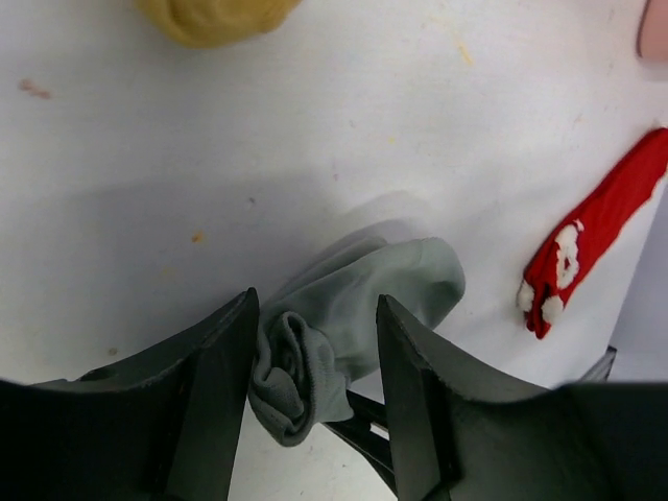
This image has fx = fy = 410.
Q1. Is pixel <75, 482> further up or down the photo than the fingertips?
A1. Down.

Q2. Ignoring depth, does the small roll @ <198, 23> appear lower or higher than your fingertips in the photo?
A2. Higher.

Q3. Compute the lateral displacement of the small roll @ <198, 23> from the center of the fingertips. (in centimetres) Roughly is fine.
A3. Left by 3 centimetres.

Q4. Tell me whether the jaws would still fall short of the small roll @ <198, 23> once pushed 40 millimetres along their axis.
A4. No.

